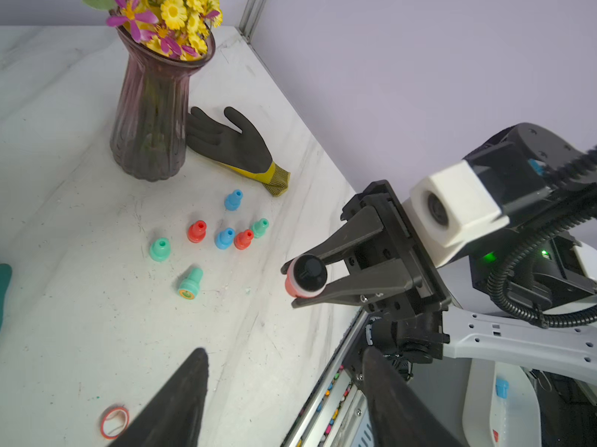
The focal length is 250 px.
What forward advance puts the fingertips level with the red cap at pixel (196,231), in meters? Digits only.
0.270
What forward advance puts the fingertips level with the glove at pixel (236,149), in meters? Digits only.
0.437
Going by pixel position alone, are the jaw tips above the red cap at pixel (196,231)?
no
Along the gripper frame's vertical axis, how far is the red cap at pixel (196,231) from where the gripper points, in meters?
0.098 down
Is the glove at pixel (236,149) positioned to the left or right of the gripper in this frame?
left
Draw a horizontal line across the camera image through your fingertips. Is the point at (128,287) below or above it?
above
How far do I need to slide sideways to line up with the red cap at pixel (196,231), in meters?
0.140 left
